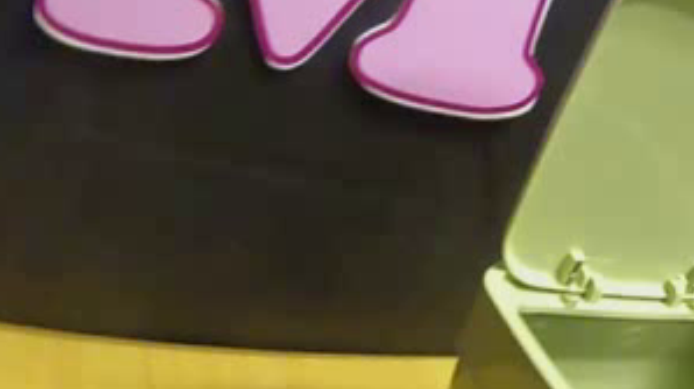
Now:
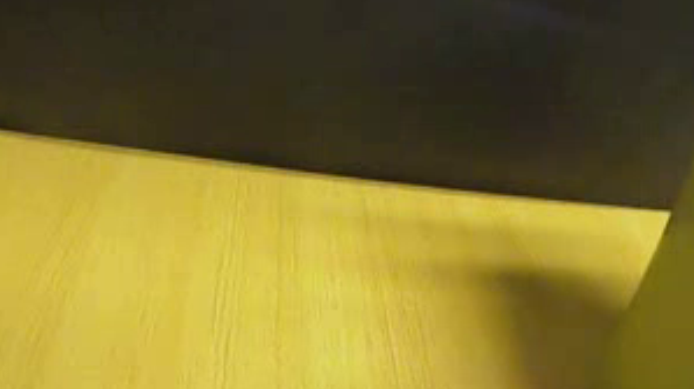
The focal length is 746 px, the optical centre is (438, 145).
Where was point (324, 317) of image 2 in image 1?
out of view
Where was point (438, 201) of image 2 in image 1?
[222, 365]
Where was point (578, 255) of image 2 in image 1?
out of view
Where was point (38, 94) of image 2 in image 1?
out of view
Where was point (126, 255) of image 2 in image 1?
out of view
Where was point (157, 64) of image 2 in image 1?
out of view
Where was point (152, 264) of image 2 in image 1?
out of view
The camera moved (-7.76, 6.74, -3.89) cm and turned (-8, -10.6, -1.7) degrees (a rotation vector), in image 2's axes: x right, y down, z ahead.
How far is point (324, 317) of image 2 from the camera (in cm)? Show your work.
In image 1: out of view, so can't triangulate
Estimated depth ~ 52.8 cm
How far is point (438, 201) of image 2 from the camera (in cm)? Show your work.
In image 1: (222, 365)
Lens distortion: too large to triangulate
Estimated depth ~ 71.3 cm
